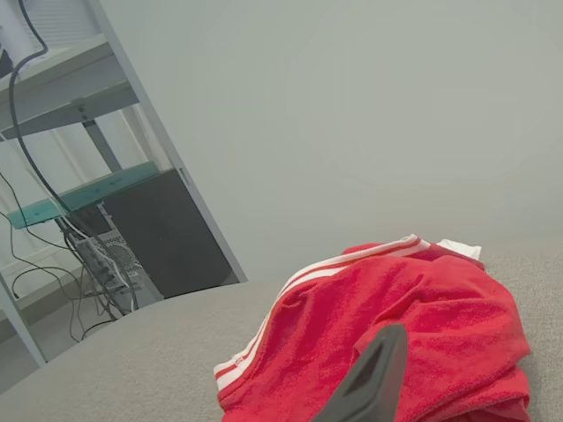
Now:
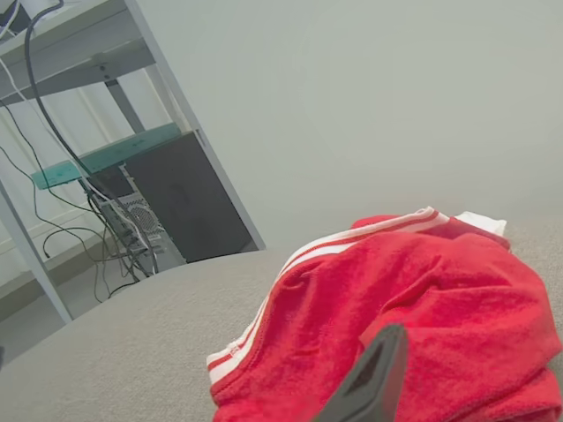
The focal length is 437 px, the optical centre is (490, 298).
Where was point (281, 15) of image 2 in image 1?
[265, 61]
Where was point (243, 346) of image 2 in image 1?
[247, 357]
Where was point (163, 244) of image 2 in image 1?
[140, 280]
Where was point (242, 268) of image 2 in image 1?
[229, 299]
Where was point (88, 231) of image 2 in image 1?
[60, 270]
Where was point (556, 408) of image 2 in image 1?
[524, 397]
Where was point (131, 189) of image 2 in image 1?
[108, 227]
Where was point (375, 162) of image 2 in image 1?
[356, 195]
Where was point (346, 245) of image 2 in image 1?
[338, 269]
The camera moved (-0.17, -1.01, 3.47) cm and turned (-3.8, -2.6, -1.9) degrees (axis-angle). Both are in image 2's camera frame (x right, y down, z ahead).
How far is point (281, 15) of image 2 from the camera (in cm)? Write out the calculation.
Match in image 1: (265, 61)
Lens distortion: small
Corrected for the turn = (265, 61) rotated by (3.8, 2.6, 1.9) degrees = (290, 21)
Shift in x = 290 - 281 = 9 px, too small to triangulate
Depth by eye ≈ 65.7 cm
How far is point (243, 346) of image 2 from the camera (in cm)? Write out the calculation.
Match in image 1: (247, 357)
Lens distortion: small
Corrected for the turn = (247, 357) rotated by (3.8, 2.6, 1.9) degrees = (272, 319)
Shift in x = 272 - 243 = 29 px
Pixels from centre = 272 - 490 = -218 px
Depth = (focal length * move right - pixels from centre * move ahead) / shift = (437 * (-0.17) - (-218) * 3.47) / 29 = (-74.29 - (-756.46)) / 29 = 682.17 / 29 = 23.5 cm
